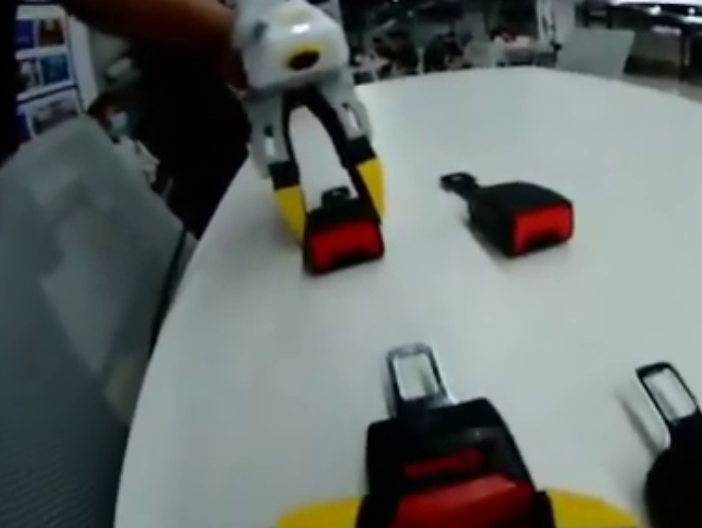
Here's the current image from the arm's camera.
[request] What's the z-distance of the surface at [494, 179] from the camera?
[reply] The camera is 0.353 metres from the surface at [494, 179].
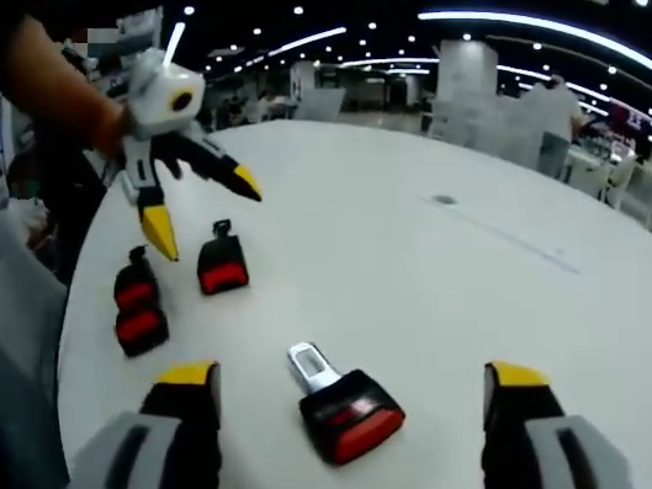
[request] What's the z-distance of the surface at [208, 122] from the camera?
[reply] The camera is 4.602 metres from the surface at [208, 122].
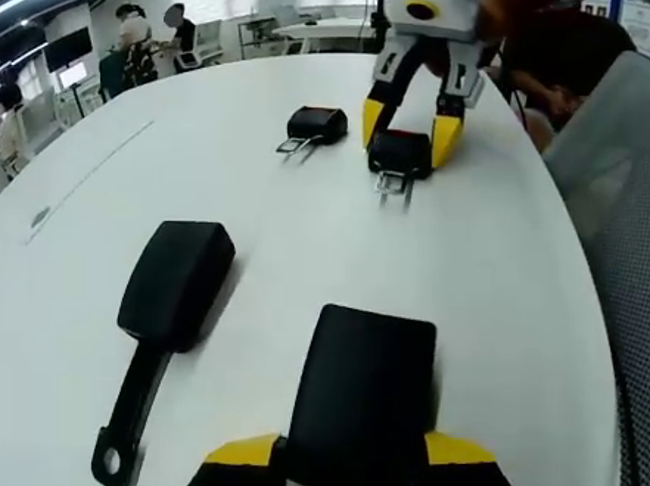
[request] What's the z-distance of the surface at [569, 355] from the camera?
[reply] The camera is 0.127 metres from the surface at [569, 355].
